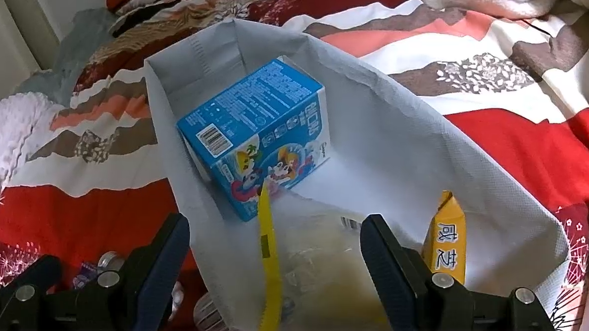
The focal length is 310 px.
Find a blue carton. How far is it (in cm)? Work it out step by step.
Position in the image: (255, 131)
Opposite edges: (207, 175), (322, 85)
Size in the image = sqrt((322 - 207)**2 + (175 - 85)**2) = 146 px
Real size ~ 10.1 cm
Distance from the camera = focal length * real size / size in the image = 310 * 10.1 / 146 = 21.4 cm
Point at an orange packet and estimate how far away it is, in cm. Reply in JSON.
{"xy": [446, 238], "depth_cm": 13.1}
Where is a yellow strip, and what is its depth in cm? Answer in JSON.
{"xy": [269, 272], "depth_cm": 15.1}
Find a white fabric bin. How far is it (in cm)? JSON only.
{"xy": [441, 148], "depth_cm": 16.5}
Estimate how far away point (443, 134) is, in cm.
16.0
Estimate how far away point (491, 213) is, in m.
0.14
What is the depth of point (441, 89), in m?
0.29
